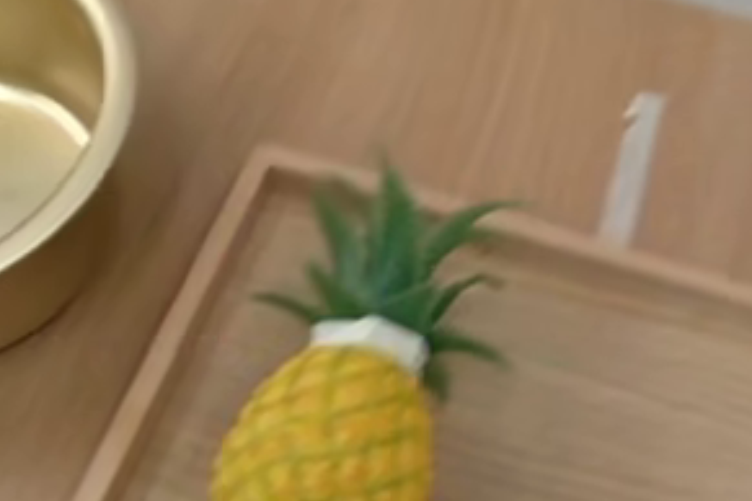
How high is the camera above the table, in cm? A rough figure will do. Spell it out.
thirty centimetres

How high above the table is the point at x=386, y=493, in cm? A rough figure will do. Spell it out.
six centimetres

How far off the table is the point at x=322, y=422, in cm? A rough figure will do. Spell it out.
six centimetres

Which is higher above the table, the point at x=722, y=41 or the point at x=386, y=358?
the point at x=386, y=358

